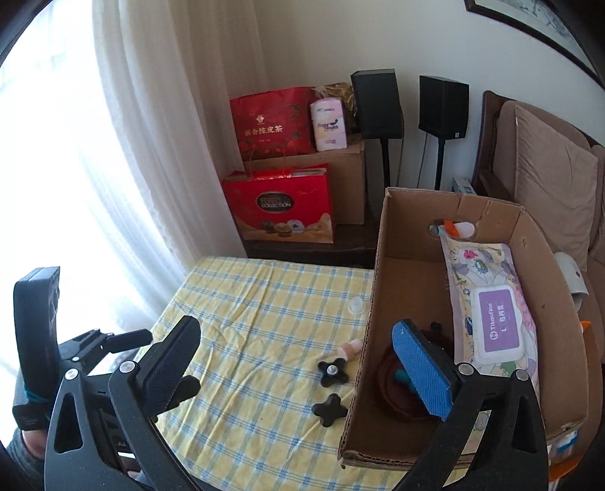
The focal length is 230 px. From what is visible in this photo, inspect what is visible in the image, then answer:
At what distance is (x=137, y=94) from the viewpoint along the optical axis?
302 millimetres

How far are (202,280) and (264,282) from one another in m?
0.140

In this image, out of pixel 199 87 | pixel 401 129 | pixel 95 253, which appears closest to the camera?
pixel 95 253

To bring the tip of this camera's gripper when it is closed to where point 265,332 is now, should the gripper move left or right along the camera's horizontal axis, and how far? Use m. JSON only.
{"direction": "left", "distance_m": 0.050}

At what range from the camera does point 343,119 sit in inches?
23.74

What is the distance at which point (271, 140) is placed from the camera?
0.633 metres

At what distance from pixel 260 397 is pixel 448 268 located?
0.308 m

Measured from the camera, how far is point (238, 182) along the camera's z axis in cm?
66.0

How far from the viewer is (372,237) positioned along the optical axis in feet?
2.390

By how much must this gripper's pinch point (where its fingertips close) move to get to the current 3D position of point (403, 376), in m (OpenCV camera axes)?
(0.126, 0.113, 0.098)

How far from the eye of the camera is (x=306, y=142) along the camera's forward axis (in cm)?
63.7

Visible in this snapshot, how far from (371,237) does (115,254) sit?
73.4 centimetres

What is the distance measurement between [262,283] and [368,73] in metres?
0.648

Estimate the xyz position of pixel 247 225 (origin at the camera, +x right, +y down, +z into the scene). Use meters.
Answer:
(-0.164, -0.085, 0.771)

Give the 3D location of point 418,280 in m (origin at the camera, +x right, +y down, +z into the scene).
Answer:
(0.204, 0.050, 0.352)

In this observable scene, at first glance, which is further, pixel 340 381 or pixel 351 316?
pixel 351 316

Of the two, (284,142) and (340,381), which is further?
(284,142)

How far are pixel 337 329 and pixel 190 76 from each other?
2.069 ft

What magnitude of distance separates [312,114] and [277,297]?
53.7 cm

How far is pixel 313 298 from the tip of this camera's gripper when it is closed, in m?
0.252

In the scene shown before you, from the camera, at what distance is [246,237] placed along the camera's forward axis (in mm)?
811

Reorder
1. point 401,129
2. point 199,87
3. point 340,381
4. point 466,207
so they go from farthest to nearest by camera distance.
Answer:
1. point 401,129
2. point 199,87
3. point 466,207
4. point 340,381

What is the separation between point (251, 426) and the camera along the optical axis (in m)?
0.232

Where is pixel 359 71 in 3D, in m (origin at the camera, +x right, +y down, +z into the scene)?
(0.205, -0.587, 0.576)

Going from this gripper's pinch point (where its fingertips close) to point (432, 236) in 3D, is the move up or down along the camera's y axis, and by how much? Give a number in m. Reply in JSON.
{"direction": "up", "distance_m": 0.061}

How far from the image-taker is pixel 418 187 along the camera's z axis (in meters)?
0.930

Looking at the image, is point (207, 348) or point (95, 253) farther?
point (95, 253)
